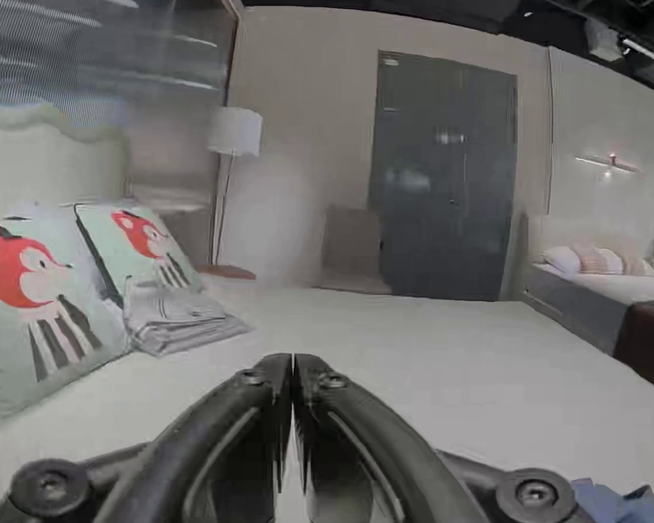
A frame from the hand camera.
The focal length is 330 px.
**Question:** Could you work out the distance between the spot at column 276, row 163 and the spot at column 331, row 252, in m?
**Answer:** About 1.15 m.

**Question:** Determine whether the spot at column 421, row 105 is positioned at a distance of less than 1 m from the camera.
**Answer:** No.

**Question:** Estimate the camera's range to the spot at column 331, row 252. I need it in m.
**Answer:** About 2.16 m.

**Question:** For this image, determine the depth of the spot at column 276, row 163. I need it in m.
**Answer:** About 2.83 m.

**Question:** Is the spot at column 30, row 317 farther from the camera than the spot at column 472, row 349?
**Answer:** No.

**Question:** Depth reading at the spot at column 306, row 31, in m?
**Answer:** About 2.60 m.

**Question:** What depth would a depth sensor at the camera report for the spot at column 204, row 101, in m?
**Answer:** About 2.28 m.

